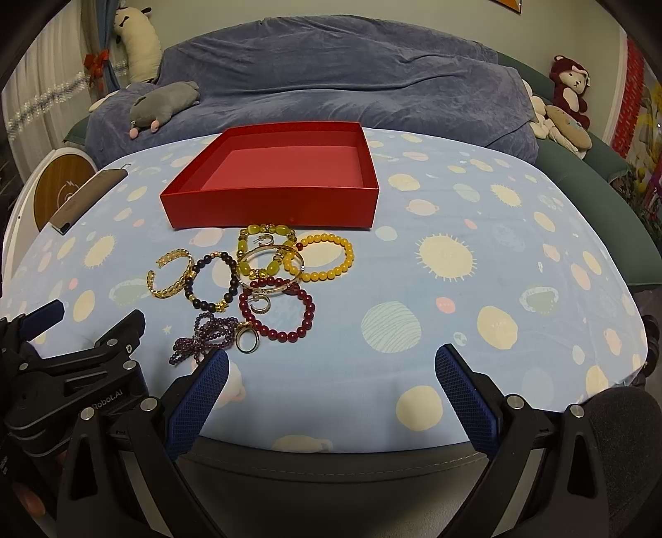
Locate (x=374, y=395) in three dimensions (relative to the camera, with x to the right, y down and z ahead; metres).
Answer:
(0.029, 0.081, 0.163)

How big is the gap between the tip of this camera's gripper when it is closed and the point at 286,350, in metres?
0.07

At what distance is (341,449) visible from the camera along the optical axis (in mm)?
139

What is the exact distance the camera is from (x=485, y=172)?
39.6cm

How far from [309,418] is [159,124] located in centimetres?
126.5

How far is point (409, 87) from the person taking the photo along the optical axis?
988mm

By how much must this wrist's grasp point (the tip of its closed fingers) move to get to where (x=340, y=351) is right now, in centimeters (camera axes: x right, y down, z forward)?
(0.5, 1.8, 5.5)

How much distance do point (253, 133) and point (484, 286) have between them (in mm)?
433

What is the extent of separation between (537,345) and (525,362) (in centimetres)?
2.7

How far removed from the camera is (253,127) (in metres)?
0.39

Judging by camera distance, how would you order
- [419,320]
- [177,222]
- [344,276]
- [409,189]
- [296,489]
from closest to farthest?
1. [296,489]
2. [419,320]
3. [344,276]
4. [177,222]
5. [409,189]

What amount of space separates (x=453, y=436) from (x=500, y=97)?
1471 millimetres

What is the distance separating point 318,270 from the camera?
23.6cm

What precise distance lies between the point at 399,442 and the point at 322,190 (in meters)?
0.22

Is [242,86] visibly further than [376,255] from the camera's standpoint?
Yes

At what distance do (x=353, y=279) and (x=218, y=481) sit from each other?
197 millimetres

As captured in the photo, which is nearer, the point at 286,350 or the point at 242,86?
the point at 286,350

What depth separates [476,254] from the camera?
9.98 inches

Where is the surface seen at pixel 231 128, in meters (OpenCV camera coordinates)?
(-0.183, -0.273, 0.381)

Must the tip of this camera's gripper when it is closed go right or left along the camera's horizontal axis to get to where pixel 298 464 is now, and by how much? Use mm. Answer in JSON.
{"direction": "left", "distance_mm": 22}

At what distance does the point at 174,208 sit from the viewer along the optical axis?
24.4 centimetres

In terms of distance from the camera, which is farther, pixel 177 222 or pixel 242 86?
pixel 242 86

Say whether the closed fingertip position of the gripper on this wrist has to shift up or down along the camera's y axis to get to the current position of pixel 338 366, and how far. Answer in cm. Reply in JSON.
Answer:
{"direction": "down", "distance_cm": 2.7}

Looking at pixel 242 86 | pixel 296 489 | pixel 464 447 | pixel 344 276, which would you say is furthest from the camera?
pixel 242 86

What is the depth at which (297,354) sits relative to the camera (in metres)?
0.18

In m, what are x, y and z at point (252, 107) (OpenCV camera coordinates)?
(-0.326, -0.699, 0.842)

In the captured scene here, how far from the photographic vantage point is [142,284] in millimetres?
220
